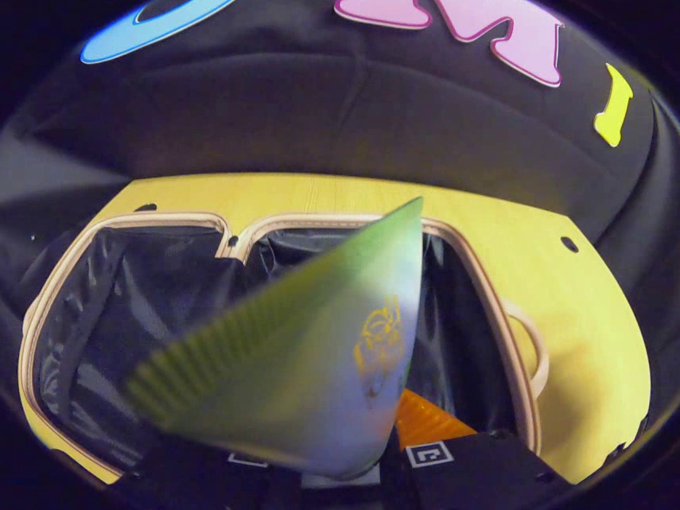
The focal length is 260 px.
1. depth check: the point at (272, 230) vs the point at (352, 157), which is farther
Comparing how far the point at (272, 230) and the point at (352, 157) are from the camera, the farther is the point at (352, 157).
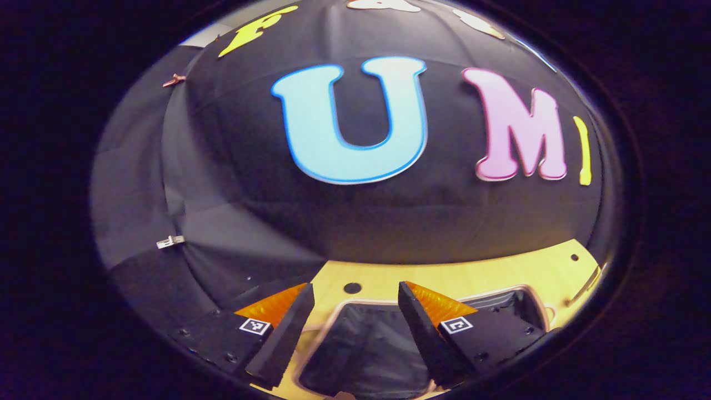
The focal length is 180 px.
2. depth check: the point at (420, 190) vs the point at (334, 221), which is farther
Comparing how far the point at (420, 190) and the point at (334, 221) are from the camera, the farther is the point at (334, 221).
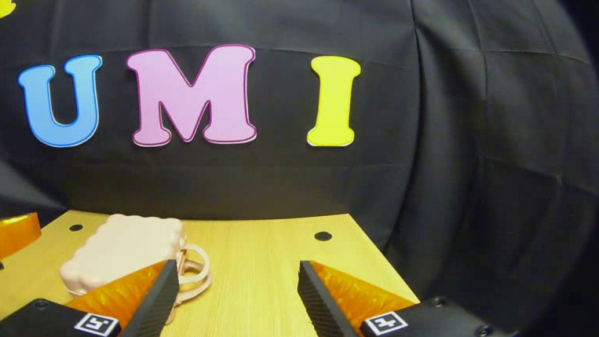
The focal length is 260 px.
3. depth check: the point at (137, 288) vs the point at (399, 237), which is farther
Comparing how far the point at (137, 288) and the point at (399, 237) are from the camera, the farther is the point at (399, 237).
